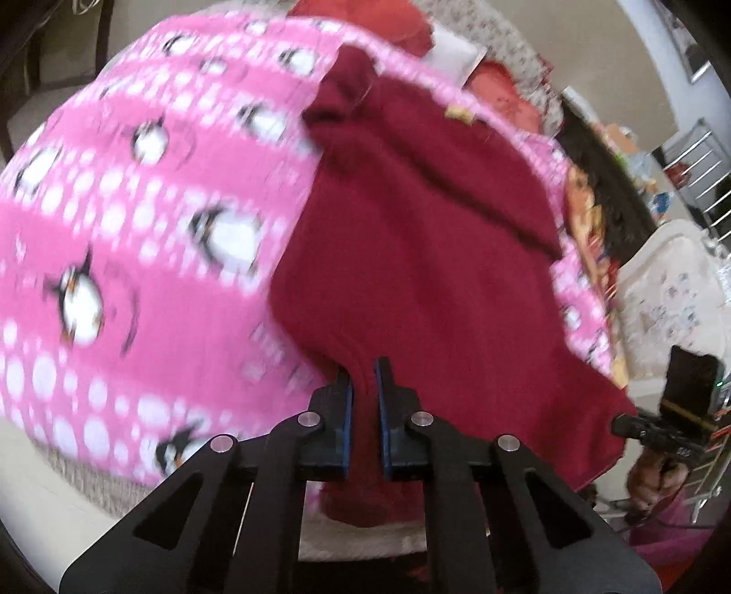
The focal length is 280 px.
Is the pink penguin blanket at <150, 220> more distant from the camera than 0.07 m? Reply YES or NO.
YES
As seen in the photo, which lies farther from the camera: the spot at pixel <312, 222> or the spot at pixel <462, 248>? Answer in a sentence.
The spot at pixel <462, 248>, it's more distant.
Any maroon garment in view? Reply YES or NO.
YES
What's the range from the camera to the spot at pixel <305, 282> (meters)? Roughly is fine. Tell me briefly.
Approximately 0.18 m.
